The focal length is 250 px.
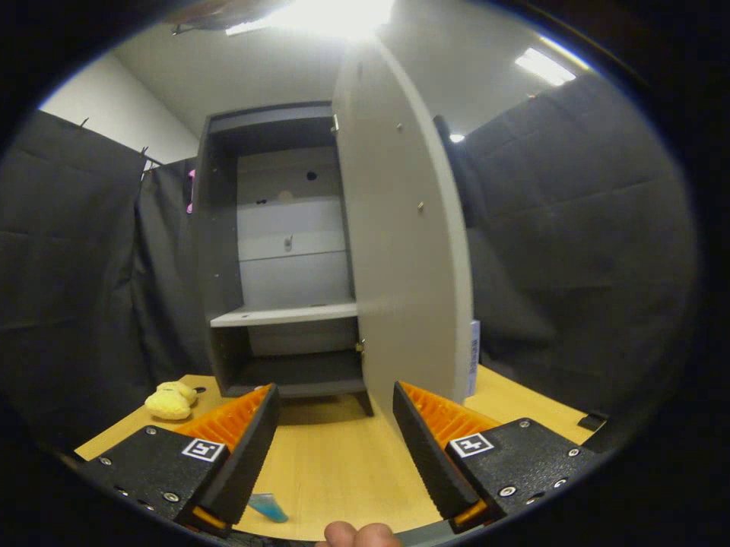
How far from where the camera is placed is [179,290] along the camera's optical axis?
882 mm

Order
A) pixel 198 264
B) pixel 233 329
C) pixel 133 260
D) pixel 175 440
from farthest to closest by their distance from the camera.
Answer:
1. pixel 133 260
2. pixel 233 329
3. pixel 198 264
4. pixel 175 440

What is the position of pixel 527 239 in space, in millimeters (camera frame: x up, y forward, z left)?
(172, 900, -702)

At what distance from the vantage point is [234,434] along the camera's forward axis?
77 mm

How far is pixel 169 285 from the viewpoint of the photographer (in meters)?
0.867

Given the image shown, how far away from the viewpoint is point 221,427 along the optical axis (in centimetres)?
7.8

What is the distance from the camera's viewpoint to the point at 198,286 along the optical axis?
0.455 meters

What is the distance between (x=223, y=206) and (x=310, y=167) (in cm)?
34.7

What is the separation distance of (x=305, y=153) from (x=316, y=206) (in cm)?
24.8

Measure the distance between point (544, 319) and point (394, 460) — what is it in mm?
893

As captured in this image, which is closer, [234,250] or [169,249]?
[234,250]

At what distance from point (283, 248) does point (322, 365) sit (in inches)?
17.22

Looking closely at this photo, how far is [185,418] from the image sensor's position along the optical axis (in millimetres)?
432

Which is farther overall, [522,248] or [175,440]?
[522,248]

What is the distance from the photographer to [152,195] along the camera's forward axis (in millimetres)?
894

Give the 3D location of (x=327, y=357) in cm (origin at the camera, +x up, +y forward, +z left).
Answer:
(-29.0, 70.5, 11.0)

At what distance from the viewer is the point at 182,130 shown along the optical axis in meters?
1.540

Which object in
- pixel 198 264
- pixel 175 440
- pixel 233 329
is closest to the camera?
pixel 175 440

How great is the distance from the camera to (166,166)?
0.939m

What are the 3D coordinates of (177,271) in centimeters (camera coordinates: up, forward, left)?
(2.0, 89.8, 84.2)

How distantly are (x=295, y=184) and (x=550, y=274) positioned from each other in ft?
3.507

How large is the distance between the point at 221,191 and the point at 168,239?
1.979 feet

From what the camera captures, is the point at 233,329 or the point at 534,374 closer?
the point at 233,329
